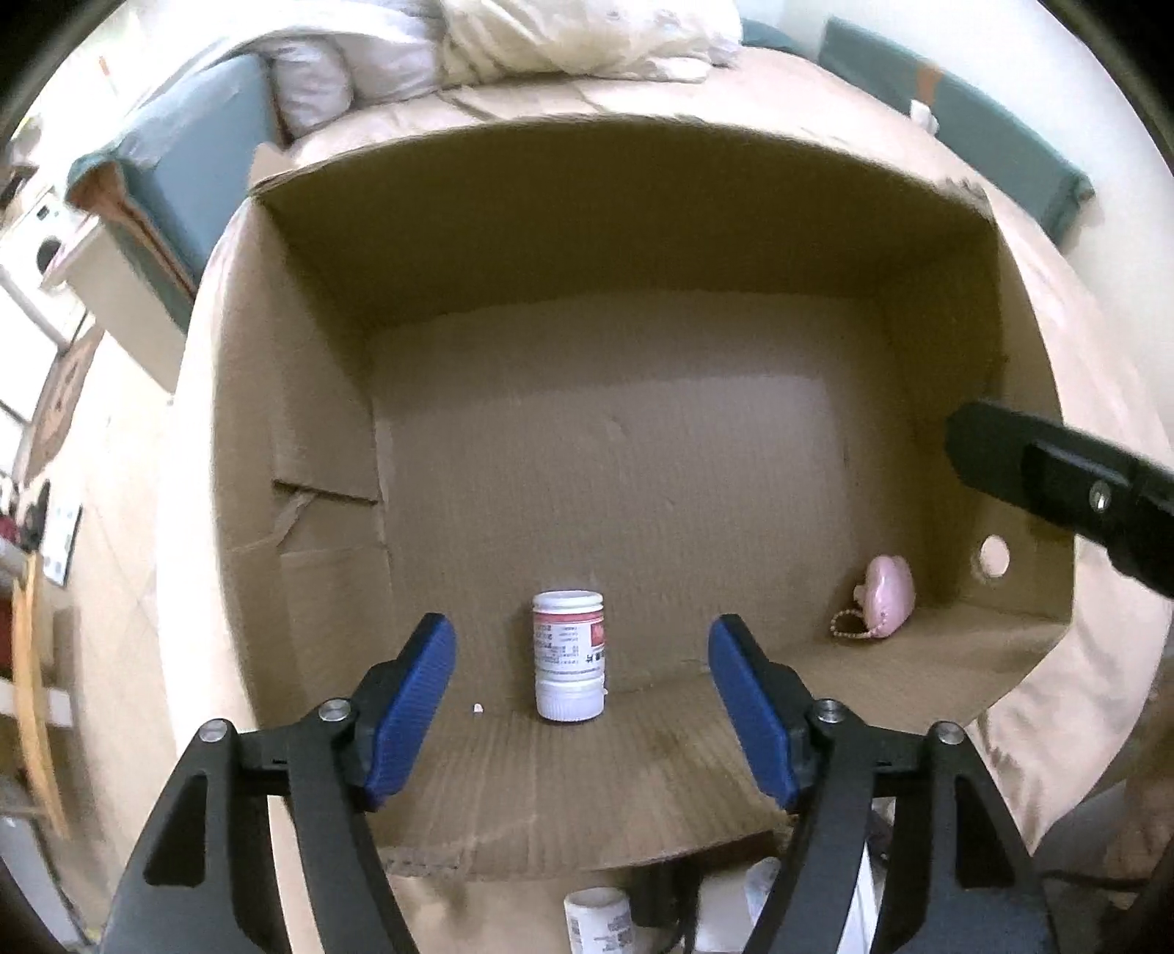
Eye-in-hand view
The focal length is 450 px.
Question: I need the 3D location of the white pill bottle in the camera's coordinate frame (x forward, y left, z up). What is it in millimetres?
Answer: (152, 4, -55)

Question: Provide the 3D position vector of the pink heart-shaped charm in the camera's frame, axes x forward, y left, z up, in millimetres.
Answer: (163, -135, -43)

